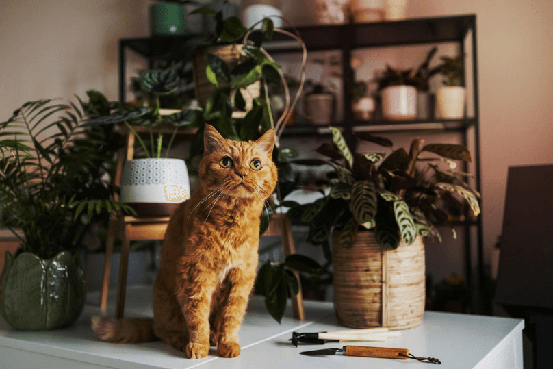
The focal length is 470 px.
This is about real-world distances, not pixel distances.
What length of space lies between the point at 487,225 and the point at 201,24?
179 centimetres

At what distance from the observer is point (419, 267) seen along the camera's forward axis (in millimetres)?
1114

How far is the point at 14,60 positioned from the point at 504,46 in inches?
110

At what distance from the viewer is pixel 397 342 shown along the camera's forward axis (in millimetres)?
978

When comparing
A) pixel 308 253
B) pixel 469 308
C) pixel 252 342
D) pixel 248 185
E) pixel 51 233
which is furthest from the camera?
pixel 308 253

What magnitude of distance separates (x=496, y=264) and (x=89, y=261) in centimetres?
185

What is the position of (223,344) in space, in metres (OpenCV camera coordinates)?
(-0.10, 0.31, 0.89)

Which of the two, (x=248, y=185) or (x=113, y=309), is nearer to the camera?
(x=248, y=185)

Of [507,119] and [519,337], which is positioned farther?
[507,119]

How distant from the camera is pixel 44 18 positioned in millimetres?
2859

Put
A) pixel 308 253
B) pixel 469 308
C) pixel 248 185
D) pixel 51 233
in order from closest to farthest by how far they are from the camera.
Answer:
pixel 248 185 → pixel 51 233 → pixel 469 308 → pixel 308 253

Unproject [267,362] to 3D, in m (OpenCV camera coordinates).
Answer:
(-0.02, 0.33, 0.85)

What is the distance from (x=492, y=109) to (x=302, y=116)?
94 cm

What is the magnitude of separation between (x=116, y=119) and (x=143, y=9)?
1897 millimetres

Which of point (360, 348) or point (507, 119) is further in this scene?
point (507, 119)

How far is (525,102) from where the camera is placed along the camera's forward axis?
2221mm

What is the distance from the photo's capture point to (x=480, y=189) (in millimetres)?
2123

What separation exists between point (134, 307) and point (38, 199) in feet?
1.45

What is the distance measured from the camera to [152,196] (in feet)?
4.03

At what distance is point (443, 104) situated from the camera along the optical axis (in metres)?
2.18

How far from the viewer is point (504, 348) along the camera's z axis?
100 cm

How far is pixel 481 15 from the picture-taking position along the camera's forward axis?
2309 mm

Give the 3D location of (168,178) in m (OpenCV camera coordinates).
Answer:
(-0.29, -0.02, 1.23)
